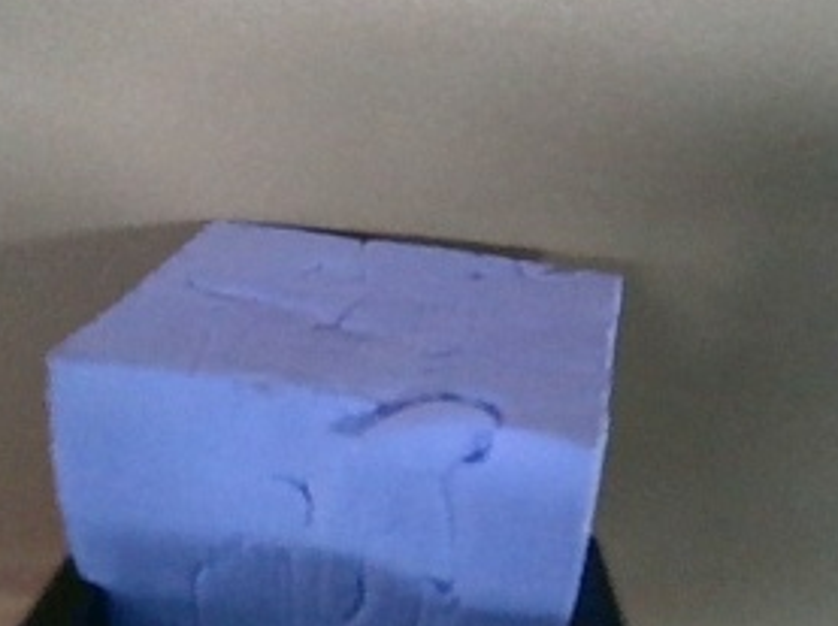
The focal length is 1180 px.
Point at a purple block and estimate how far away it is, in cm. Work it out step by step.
Location: (331, 443)
Edge pixels: (62, 504), (576, 587)
Size in pixels = √((576 - 62)² + (587 - 504)²) = 521 px
Actual size ≈ 5.6 cm
Distance = focal length × actual size / size in pixels = 1180 × 5.6 / 521 = 12.7 cm
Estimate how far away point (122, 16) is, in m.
0.17
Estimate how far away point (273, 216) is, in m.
0.18
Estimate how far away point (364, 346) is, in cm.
13.4
